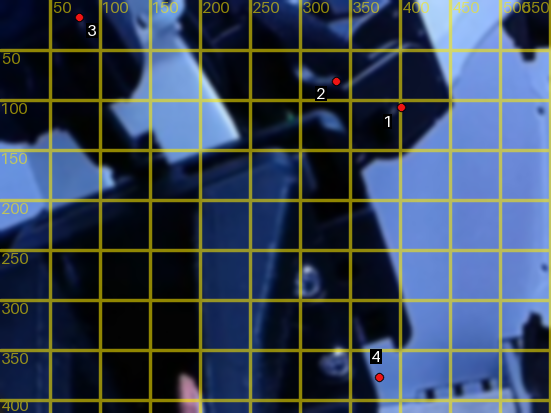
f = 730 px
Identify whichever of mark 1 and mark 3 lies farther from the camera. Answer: mark 1
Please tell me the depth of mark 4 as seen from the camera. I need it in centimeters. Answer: 78.7
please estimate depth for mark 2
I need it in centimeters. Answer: 24.3
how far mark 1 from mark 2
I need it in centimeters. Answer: 3.2
